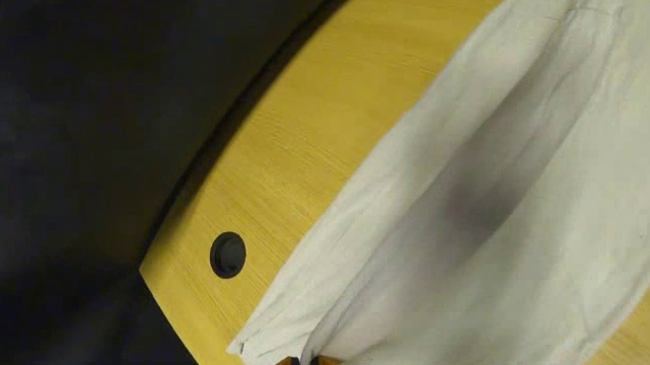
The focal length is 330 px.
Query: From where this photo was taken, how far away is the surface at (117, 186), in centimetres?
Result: 26.0
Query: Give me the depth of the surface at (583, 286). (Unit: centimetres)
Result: 14.3
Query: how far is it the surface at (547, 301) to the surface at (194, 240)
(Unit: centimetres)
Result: 29.5
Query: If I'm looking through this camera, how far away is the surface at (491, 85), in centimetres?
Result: 21.3
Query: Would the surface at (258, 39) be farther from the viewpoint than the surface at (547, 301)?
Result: yes
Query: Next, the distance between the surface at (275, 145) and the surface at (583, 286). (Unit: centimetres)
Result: 26.5
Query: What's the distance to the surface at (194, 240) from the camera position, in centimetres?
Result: 29.3
